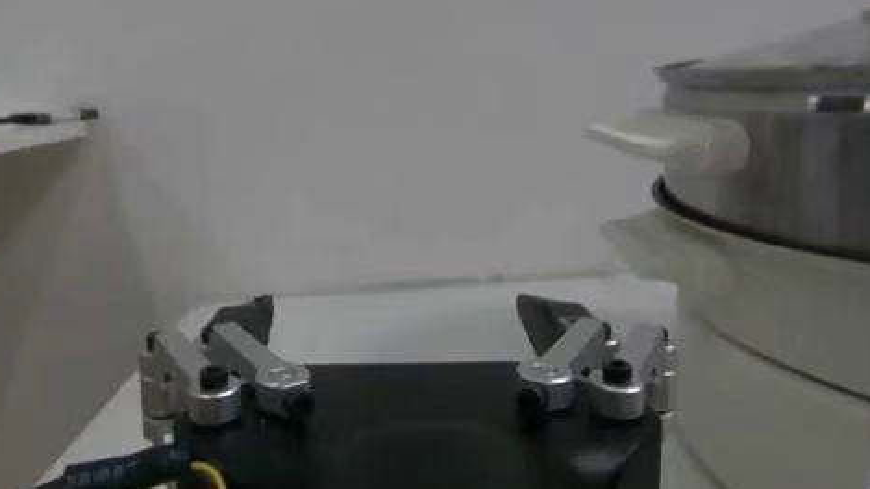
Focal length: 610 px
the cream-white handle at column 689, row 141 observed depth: 26.9 centimeters.
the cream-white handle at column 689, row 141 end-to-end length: 8.3 centimeters.
